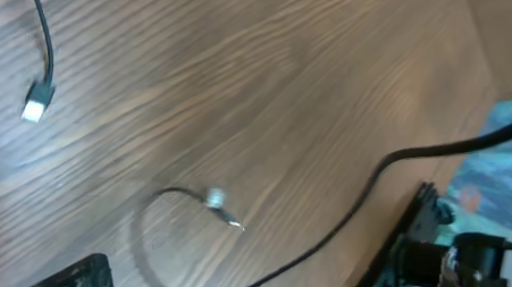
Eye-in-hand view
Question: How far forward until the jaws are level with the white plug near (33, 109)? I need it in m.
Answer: 0.196

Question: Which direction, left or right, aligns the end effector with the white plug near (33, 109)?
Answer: left

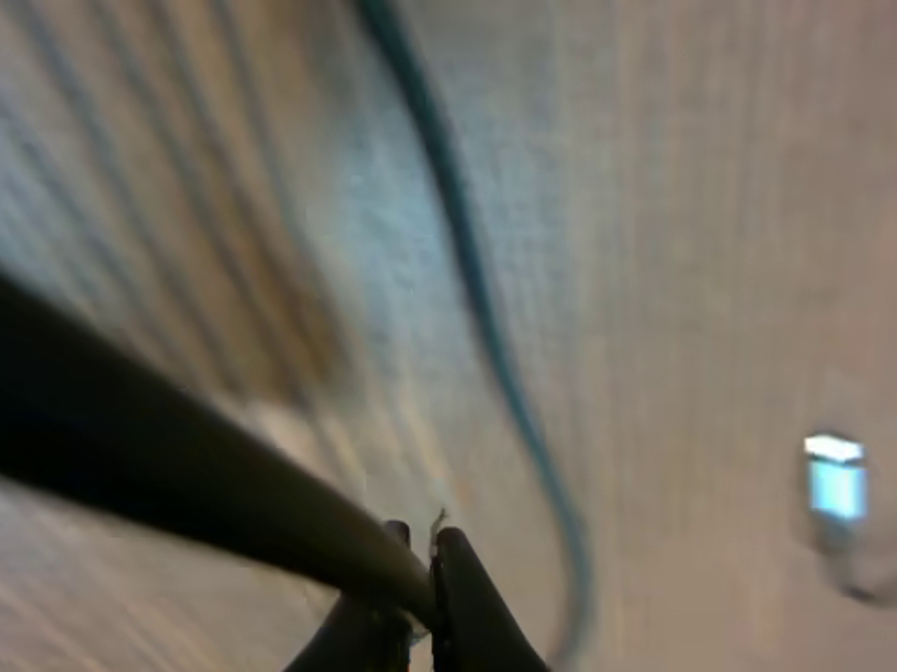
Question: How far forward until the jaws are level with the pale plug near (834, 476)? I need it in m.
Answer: 0.110

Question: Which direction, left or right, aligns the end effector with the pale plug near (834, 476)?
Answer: right

